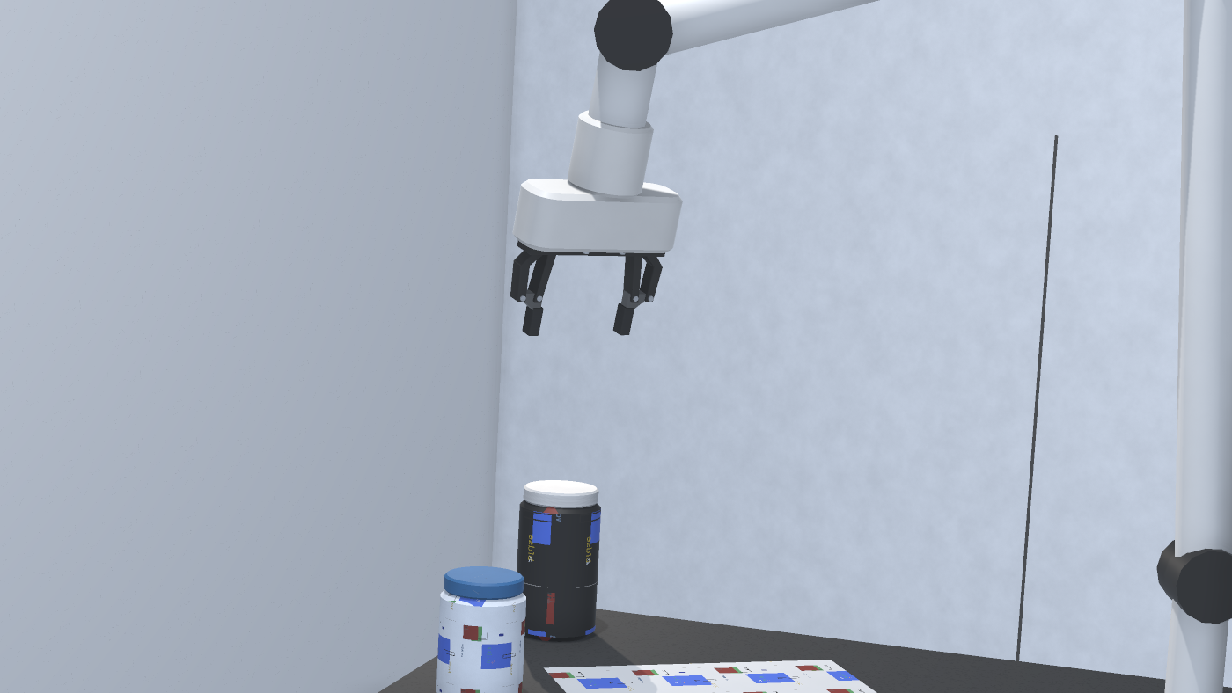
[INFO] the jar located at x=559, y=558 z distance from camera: 2.2 m
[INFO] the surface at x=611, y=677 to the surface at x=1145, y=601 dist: 2.5 m
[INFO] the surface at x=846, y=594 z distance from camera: 4.8 m
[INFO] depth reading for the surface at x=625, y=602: 5.2 m
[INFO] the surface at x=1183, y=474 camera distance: 1.8 m
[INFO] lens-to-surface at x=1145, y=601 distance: 4.3 m
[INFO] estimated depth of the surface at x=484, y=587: 1.9 m
